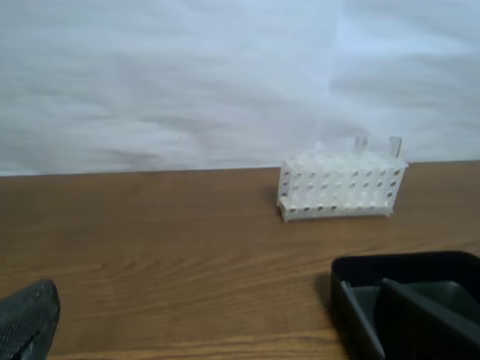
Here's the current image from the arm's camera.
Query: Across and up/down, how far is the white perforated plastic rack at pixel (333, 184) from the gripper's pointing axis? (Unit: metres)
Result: Shift 0.168 metres right and 0.147 metres down.
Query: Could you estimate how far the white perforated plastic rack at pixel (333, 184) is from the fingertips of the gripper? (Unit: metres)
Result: My estimate: 0.431 metres.
